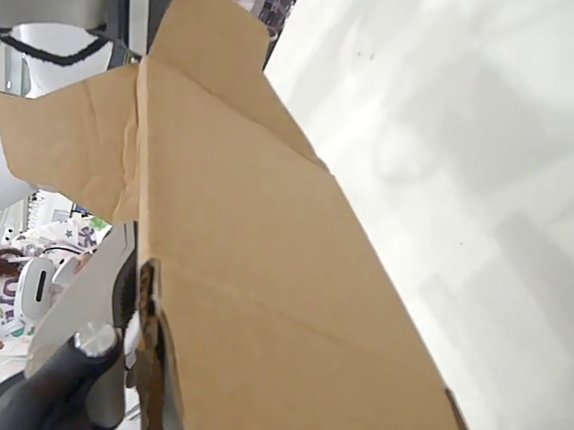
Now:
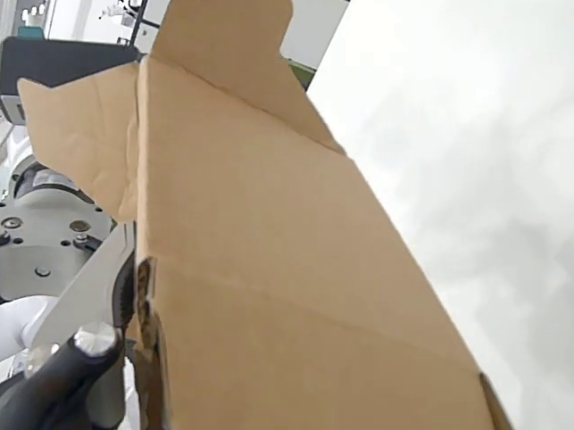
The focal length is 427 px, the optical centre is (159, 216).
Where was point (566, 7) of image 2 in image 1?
out of view
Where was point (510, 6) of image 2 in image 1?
out of view
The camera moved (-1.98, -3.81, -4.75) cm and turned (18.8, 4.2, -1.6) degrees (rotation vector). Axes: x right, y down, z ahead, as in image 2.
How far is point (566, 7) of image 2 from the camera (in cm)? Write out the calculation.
In image 1: out of view, so can't triangulate
Estimated depth ≈ 22.7 cm
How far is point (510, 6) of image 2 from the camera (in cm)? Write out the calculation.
In image 1: out of view, so can't triangulate
Estimated depth ≈ 26.9 cm
